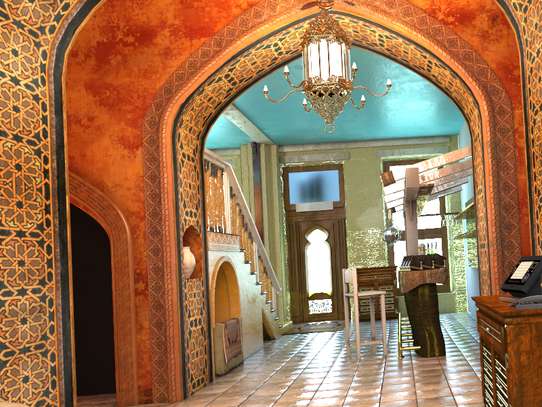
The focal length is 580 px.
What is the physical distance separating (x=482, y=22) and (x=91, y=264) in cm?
562

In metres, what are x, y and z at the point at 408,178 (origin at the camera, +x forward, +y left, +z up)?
(7.37, -1.74, 0.34)

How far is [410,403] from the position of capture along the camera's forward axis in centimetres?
534

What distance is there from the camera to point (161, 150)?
7.08m

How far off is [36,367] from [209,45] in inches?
160

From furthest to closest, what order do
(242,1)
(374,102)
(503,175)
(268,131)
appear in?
(268,131), (374,102), (242,1), (503,175)

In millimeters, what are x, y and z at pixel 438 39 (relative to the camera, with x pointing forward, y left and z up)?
(6605, -1873, 1919)

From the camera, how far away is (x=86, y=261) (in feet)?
26.6

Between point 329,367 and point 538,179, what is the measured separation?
4711mm

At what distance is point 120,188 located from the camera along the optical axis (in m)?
7.22

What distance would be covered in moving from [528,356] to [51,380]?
3361mm

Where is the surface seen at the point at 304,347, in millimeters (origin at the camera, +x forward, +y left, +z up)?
(10117, -601, -2496)

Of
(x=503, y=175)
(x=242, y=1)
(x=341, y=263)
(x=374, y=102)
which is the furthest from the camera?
(x=341, y=263)

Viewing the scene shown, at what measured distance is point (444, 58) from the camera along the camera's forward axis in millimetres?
6552

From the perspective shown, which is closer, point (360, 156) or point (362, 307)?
point (362, 307)

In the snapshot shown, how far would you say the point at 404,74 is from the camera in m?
9.45

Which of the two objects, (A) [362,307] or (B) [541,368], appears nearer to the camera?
(B) [541,368]

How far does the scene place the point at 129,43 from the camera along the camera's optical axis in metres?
7.36

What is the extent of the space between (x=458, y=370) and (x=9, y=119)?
510cm

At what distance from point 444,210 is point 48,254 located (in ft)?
36.0

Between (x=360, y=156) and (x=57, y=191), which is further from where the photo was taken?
(x=360, y=156)

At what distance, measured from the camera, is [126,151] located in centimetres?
725

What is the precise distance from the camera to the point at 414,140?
14165 millimetres
